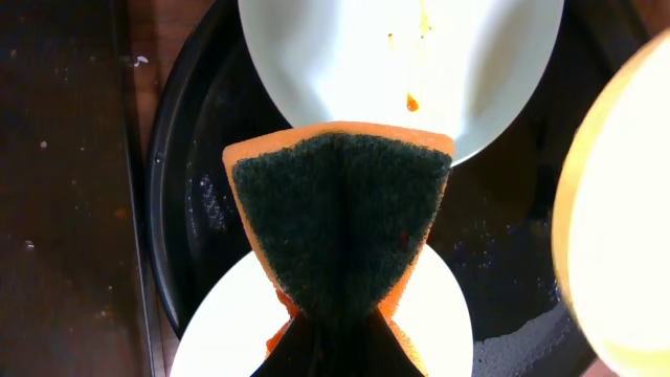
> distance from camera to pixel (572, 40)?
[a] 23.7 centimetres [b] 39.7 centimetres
[a] 23.7 centimetres
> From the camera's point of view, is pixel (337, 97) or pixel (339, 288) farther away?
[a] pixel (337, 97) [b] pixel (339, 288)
[a] pixel (337, 97)
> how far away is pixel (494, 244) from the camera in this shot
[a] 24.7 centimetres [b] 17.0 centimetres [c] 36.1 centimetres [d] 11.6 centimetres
[a] 24.7 centimetres
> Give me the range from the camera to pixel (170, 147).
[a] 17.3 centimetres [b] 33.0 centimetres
[a] 17.3 centimetres
